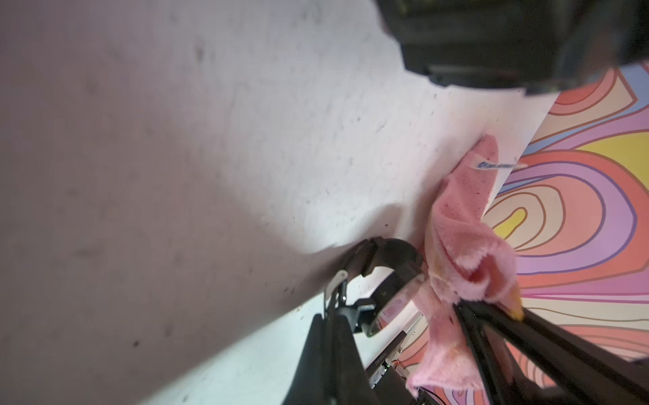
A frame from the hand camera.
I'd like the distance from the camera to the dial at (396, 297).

approximately 108 millimetres

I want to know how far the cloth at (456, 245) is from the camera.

approximately 132 millimetres

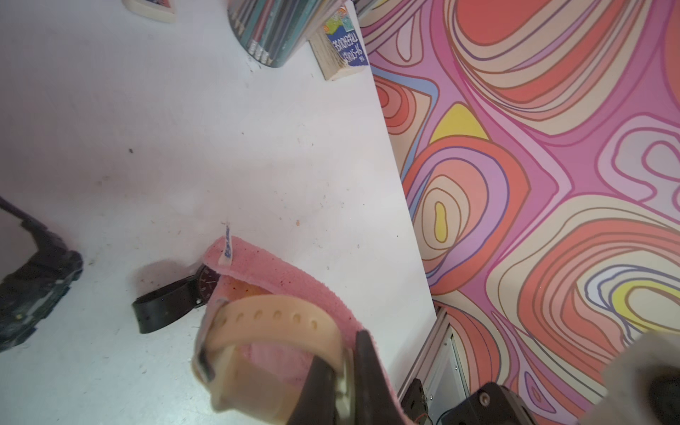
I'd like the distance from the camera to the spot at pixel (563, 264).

approximately 440 millimetres

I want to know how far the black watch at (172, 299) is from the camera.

approximately 179 millimetres

